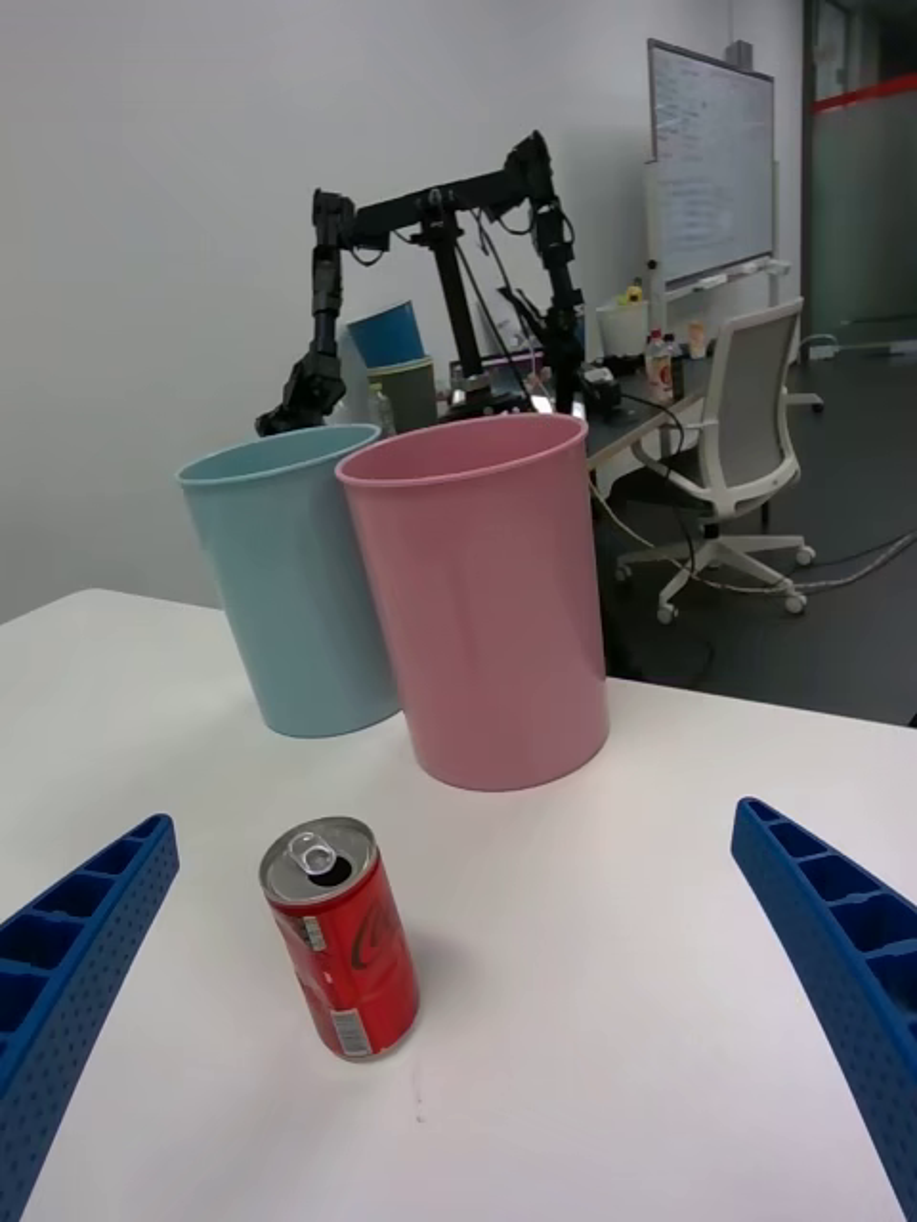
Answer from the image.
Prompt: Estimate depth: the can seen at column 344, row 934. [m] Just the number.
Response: 0.314

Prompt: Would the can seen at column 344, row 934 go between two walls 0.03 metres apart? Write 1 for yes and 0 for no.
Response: 0

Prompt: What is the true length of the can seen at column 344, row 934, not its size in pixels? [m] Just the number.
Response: 0.117

